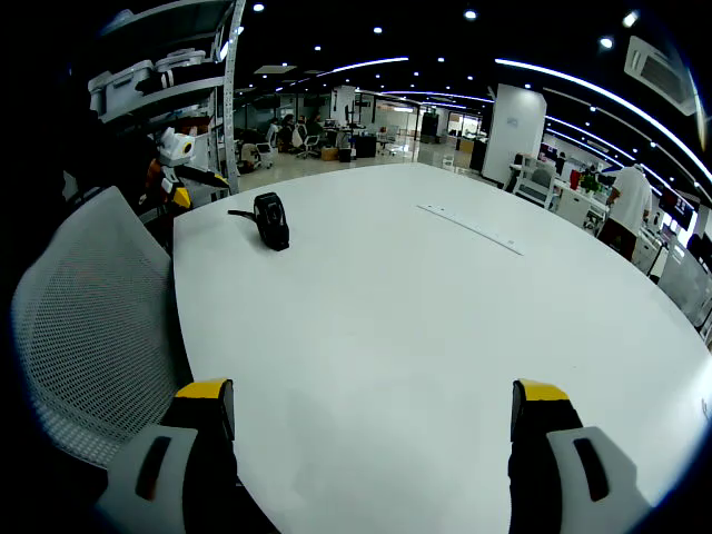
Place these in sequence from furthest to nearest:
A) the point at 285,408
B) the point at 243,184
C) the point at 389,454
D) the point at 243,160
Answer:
the point at 243,160, the point at 243,184, the point at 285,408, the point at 389,454

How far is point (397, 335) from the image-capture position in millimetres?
271

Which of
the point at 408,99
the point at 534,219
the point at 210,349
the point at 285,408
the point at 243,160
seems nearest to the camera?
the point at 285,408

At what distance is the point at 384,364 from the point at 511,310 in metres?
0.220

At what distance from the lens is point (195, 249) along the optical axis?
15.67 inches

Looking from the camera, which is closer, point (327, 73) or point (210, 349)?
point (210, 349)

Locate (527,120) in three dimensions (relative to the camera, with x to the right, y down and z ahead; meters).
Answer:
(3.477, -3.245, 3.323)

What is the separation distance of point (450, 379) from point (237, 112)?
720.7 centimetres

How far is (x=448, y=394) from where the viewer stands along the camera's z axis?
0.686 feet

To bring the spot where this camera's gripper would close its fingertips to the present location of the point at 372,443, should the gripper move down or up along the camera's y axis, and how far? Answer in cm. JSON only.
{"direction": "down", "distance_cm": 8.8}

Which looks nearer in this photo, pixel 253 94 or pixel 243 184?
pixel 243 184

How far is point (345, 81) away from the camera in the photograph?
523.9cm

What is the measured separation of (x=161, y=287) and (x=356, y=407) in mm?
384

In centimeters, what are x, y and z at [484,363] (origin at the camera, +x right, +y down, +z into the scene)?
(14.2, 10.7, 23.9)

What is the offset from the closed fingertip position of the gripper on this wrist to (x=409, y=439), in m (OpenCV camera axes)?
(0.037, 0.089, 0.046)

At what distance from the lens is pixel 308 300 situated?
0.308 m

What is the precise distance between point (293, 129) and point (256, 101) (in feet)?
6.255

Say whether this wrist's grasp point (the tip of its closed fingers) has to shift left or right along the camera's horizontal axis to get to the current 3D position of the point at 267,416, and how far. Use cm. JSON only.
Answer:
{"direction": "left", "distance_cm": 9.5}

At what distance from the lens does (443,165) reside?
4640mm

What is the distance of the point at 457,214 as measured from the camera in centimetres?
60.2

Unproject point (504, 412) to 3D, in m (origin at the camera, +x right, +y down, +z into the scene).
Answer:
(0.149, 0.148, 0.186)

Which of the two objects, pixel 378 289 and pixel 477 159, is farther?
pixel 477 159

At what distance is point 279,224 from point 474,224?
0.467m

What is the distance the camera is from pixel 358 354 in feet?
0.811

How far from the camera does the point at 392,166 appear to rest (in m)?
1.048

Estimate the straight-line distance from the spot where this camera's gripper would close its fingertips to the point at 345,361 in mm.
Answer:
121

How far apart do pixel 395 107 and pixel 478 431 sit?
7.238 metres
